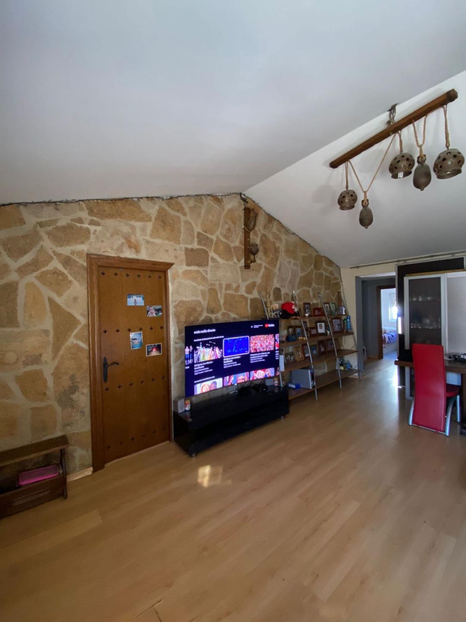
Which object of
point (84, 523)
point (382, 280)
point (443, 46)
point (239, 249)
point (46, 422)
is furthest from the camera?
point (382, 280)

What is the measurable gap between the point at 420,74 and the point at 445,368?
2.83m

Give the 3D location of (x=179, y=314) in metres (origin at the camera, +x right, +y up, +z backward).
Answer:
(-0.59, -0.04, -2.86)

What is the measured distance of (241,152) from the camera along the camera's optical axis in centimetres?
212

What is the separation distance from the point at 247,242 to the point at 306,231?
1.22 metres

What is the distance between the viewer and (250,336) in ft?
10.5

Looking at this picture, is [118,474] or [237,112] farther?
[118,474]

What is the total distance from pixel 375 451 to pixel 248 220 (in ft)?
9.78

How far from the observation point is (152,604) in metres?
1.29

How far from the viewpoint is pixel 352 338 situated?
5113 mm

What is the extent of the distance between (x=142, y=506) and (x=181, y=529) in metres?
0.40

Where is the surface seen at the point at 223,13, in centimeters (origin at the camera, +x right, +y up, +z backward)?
(-3, 104, -92)

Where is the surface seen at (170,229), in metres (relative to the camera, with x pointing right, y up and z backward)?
(-0.68, 0.88, -2.81)

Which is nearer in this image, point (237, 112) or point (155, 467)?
point (237, 112)

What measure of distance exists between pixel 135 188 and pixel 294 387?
3310mm

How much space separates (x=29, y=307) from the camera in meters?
2.06

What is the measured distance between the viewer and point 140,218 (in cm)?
260

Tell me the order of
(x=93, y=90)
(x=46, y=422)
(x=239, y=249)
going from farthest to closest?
(x=239, y=249) → (x=46, y=422) → (x=93, y=90)

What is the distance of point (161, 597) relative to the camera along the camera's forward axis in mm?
1317

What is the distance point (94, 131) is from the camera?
1.34 meters

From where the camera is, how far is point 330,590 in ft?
4.33

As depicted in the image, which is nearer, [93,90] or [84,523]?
[93,90]

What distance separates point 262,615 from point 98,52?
2423 mm
